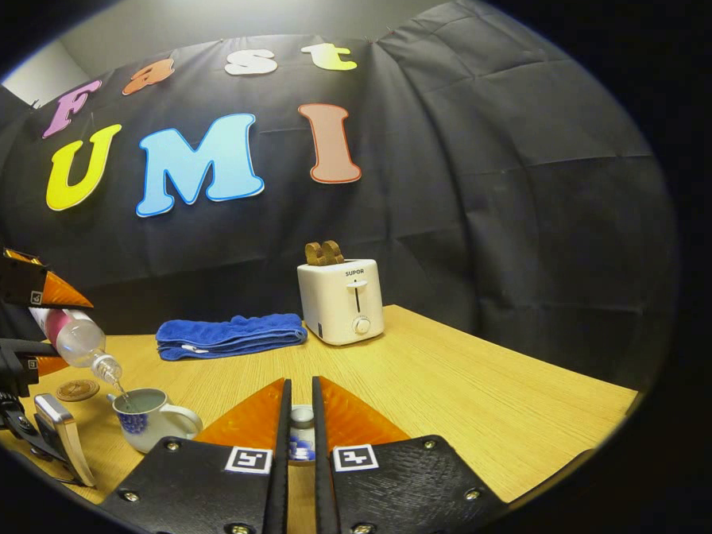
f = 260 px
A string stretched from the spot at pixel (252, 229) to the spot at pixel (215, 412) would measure 20 inches.
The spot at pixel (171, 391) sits 10 inches from the camera.
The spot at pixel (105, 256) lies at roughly 18 inches from the camera.
